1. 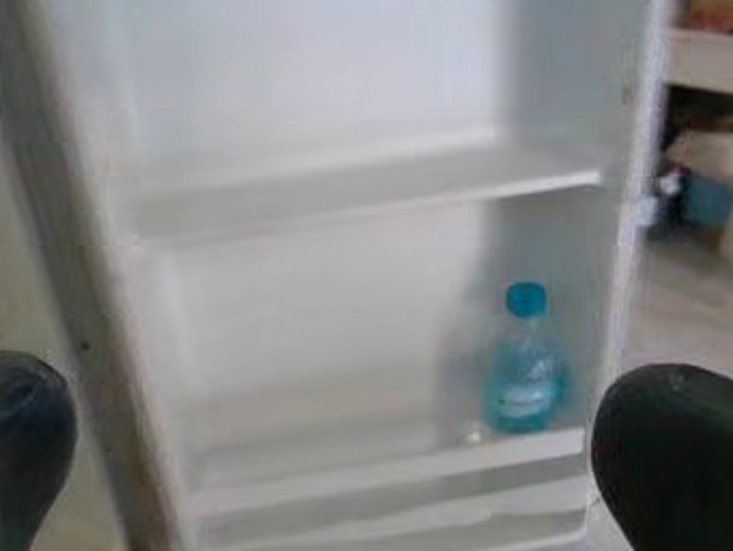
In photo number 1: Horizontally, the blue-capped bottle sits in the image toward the right.
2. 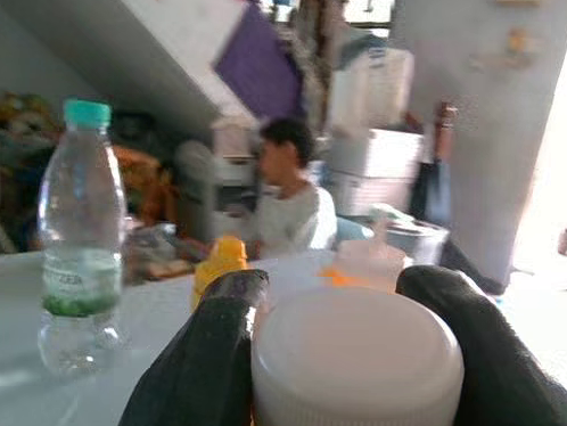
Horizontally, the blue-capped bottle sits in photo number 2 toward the left.
